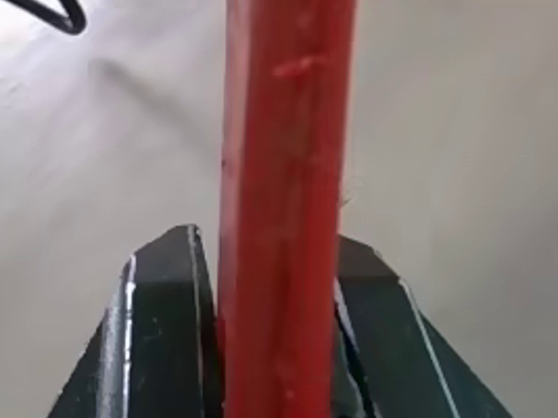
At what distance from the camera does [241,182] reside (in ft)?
0.185

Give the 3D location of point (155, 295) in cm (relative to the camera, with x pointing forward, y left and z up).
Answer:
(7.5, 1.1, -0.8)

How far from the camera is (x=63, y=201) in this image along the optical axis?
282mm

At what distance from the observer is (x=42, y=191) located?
0.292 metres

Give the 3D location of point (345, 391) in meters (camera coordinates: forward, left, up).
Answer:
(0.069, -0.005, -0.015)

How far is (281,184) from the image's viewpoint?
0.056 meters

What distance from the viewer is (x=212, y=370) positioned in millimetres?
69

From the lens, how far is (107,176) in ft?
0.907

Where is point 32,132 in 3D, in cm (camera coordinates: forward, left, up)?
(32.1, 9.8, 3.1)

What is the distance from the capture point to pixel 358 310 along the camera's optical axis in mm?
77

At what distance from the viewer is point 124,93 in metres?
0.303

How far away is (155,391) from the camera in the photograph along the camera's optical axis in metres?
0.065

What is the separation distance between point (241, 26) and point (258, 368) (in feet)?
0.079
